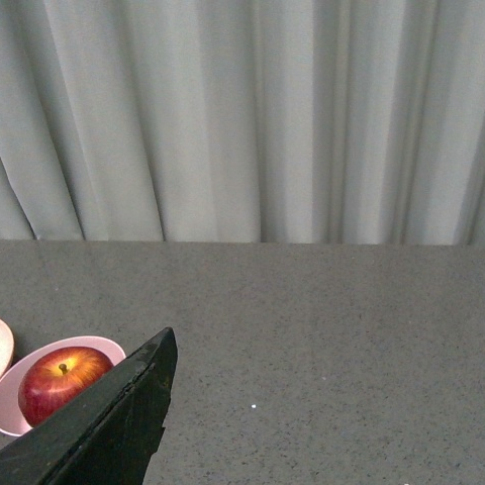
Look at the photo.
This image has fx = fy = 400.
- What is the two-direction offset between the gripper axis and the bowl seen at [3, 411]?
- 29.2 cm to the left; 25.6 cm down
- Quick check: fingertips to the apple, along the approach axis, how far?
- 16.9 cm
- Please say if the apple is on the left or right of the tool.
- Left
